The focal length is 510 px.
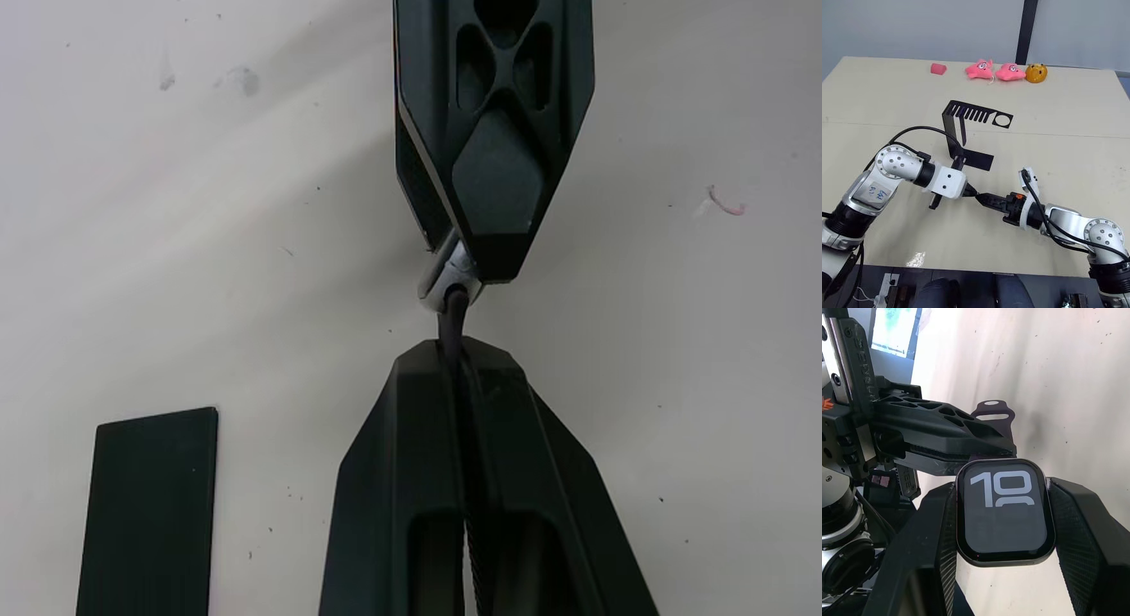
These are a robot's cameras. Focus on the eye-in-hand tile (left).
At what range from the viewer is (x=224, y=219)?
205mm

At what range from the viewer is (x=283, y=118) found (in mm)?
210

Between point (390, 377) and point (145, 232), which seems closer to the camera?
point (390, 377)

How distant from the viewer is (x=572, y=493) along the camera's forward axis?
0.063m

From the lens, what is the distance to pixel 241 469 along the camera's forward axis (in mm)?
169

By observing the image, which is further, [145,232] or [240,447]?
[145,232]

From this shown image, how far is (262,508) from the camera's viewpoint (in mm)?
161

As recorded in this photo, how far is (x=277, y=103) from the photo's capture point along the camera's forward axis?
8.45 inches

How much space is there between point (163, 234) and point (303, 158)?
0.234ft

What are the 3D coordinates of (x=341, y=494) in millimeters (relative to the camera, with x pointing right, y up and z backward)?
(-9, -24, -64)

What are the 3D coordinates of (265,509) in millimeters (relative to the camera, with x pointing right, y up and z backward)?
(-47, -65, -161)

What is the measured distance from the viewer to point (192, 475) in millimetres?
174

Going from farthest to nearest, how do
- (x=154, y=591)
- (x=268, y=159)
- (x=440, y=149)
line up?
(x=268, y=159)
(x=154, y=591)
(x=440, y=149)

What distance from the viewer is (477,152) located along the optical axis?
72mm

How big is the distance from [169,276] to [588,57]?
7.34 inches

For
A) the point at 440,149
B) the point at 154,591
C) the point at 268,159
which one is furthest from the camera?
the point at 268,159

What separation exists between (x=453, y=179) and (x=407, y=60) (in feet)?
0.056

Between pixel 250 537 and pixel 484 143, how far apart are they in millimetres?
144

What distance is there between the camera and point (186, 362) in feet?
0.625

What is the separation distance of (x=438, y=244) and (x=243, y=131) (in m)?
0.150

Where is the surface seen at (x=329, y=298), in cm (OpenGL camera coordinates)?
(-2.8, 0.3, -17.5)

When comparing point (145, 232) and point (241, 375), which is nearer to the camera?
point (241, 375)

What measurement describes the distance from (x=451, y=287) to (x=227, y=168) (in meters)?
0.160
